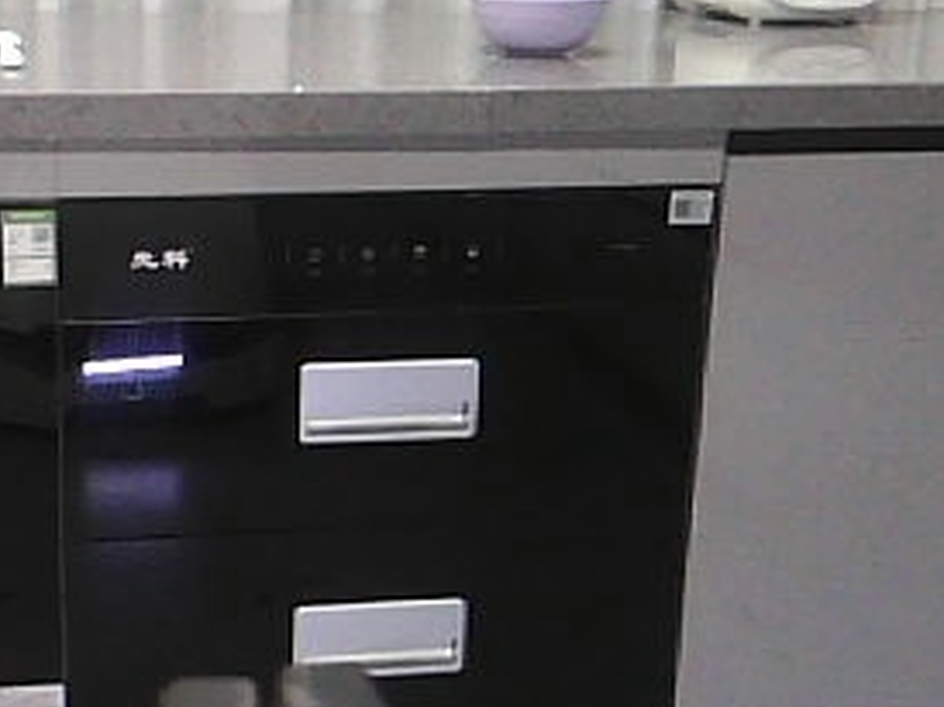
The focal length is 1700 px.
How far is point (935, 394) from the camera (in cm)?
159.2
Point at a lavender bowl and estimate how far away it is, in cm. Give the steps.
Location: (542, 18)
Edge pixels: (477, 22), (601, 22)
Size in pixels = 601 − 477 = 124 px
Physical size ≈ 11.5 cm
Depth = focal length × physical size / size in pixels = 1700 × 11.5 / 124 = 157.7 cm
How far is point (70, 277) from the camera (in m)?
1.422
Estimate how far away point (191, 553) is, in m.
1.519
